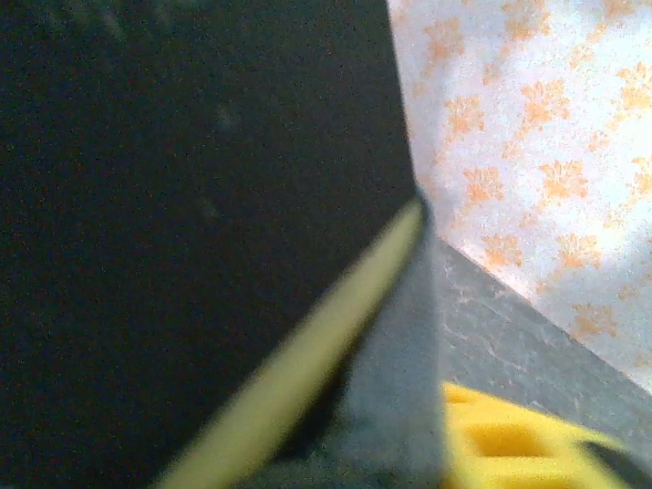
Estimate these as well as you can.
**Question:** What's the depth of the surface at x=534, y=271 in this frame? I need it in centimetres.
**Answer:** 56.2 centimetres.

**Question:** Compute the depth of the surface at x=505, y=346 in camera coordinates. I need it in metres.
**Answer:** 0.502 metres.

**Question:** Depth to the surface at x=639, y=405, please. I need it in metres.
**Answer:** 0.511 metres.

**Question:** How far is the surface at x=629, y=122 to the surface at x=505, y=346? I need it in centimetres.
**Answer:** 28.0 centimetres.

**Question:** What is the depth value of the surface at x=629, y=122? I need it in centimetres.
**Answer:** 44.0 centimetres.

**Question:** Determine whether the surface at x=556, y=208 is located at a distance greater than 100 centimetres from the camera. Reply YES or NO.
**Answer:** NO.

